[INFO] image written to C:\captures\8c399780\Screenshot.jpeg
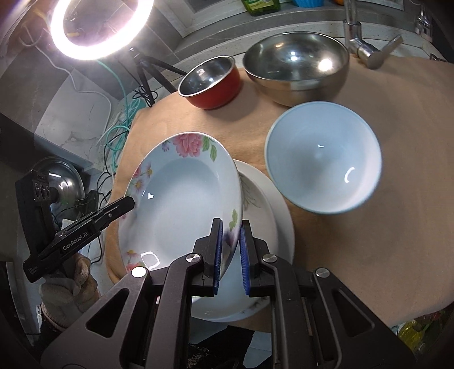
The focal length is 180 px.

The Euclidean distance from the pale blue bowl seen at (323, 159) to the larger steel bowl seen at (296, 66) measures 15.4 centimeters.
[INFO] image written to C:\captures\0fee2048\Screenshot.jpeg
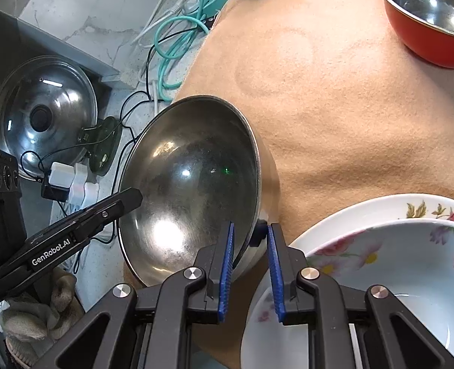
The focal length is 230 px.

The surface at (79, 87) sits 45.9 centimeters from the camera.
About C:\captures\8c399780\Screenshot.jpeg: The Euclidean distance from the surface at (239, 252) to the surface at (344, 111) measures 16.4 centimeters.
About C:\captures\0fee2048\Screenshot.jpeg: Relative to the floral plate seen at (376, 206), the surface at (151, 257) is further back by 6.9 centimeters.
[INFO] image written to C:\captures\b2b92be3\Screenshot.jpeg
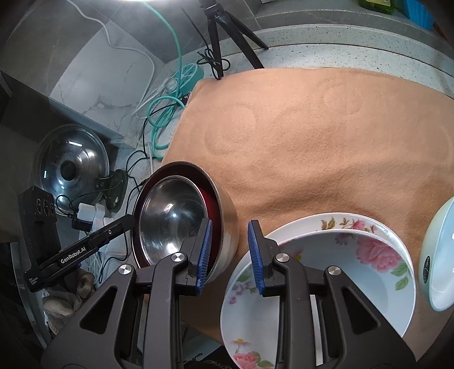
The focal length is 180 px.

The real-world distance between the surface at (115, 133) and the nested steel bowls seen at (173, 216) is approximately 38.7 centimeters.
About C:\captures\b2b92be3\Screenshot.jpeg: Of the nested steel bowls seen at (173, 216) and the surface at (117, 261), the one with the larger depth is the surface at (117, 261).
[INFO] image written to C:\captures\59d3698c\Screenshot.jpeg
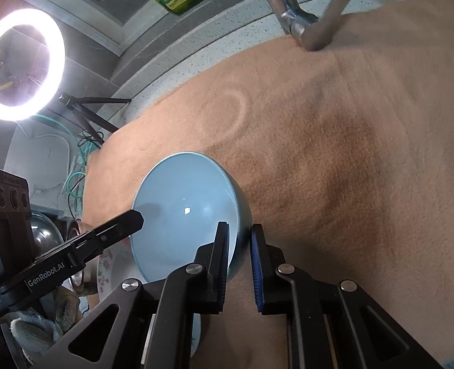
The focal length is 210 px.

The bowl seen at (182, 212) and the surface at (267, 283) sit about 11.3 centimeters from each other.
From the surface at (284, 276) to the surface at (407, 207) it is 12.7 centimeters.
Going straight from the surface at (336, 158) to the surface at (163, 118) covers 26.0 centimeters.
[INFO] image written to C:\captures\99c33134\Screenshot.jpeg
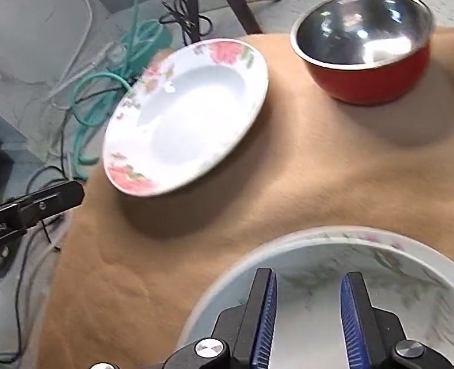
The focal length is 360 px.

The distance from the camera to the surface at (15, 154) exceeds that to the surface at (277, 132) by 28.2 centimeters.
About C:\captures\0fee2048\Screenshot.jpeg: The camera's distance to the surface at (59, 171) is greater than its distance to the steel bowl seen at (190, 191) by 19.0 centimeters.
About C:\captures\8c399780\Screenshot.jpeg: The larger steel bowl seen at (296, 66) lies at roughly 20.7 centimeters from the camera.
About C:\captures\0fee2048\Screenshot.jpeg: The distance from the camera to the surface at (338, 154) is 15.4 centimeters.
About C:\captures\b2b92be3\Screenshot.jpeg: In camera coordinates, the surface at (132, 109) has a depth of 43.5 centimeters.
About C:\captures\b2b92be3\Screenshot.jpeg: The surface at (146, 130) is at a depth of 45.8 centimeters.
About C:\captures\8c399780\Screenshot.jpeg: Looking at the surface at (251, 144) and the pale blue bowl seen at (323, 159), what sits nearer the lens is the pale blue bowl seen at (323, 159).
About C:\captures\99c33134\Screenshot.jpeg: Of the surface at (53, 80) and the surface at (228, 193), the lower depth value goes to the surface at (228, 193).
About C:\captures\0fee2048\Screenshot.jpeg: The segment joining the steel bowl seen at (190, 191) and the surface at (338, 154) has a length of 12.1 centimeters.
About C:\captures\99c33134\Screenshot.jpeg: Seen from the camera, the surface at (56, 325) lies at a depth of 31.4 centimeters.
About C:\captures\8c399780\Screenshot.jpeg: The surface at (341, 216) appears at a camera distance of 15.6 centimeters.
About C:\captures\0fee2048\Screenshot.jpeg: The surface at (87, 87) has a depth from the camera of 46.5 centimeters.
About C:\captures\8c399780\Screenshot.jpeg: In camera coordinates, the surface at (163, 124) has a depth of 34.9 centimeters.
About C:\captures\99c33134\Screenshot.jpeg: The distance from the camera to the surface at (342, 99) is 25.6 centimeters.
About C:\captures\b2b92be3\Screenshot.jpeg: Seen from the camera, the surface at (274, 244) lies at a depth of 9.2 centimeters.
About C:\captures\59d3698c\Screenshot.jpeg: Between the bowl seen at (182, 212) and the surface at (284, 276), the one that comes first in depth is the surface at (284, 276).
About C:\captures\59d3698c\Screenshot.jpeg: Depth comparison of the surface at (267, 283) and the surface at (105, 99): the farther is the surface at (105, 99).
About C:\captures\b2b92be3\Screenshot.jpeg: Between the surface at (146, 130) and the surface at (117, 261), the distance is 37.9 centimeters.
